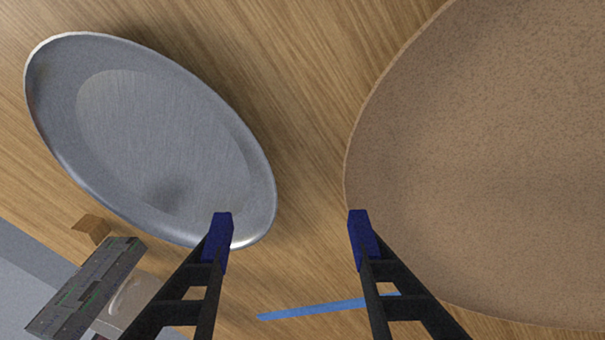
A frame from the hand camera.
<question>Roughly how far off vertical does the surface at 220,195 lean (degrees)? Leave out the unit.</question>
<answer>90</answer>
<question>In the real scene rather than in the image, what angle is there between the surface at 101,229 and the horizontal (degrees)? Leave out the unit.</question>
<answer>90</answer>
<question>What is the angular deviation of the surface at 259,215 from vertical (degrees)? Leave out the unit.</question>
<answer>64</answer>
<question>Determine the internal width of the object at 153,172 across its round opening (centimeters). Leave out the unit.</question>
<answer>20</answer>
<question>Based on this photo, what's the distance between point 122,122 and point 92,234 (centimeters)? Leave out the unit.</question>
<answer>19</answer>
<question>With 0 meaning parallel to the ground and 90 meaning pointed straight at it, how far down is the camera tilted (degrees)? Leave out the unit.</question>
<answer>47</answer>
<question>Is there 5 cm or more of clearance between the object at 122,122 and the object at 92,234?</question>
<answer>Yes</answer>
